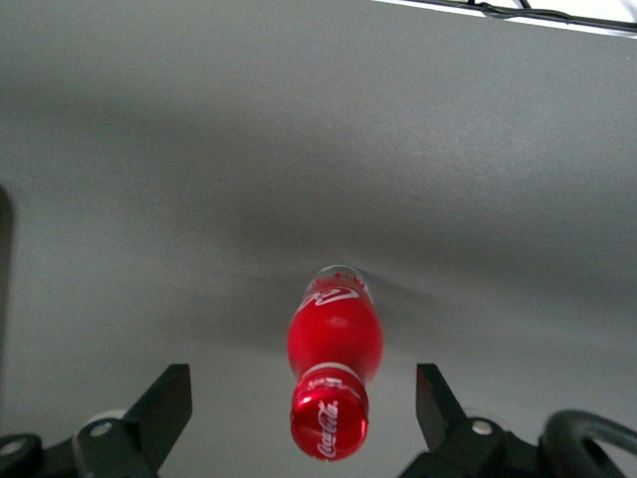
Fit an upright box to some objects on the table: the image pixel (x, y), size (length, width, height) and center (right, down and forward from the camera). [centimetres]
- red Coca-Cola bottle: [335, 342]; [4.3, 4.0, 18.3]; [1.1, 4.7, 21.8] cm

